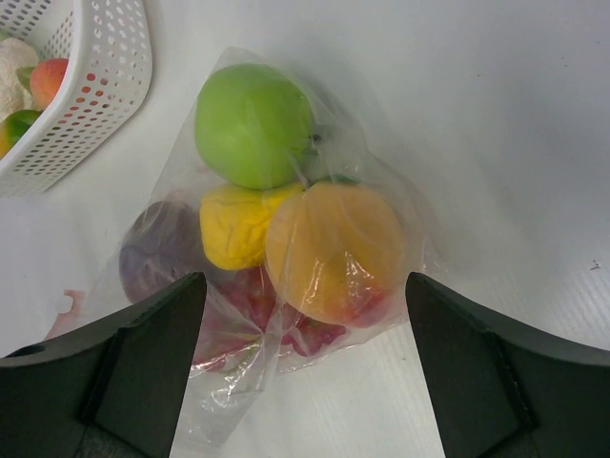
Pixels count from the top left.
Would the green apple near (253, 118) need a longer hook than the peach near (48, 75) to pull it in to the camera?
no
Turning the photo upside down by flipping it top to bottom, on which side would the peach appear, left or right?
left
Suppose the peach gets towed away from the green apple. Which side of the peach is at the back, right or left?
right
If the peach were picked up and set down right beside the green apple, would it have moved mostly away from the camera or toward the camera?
toward the camera
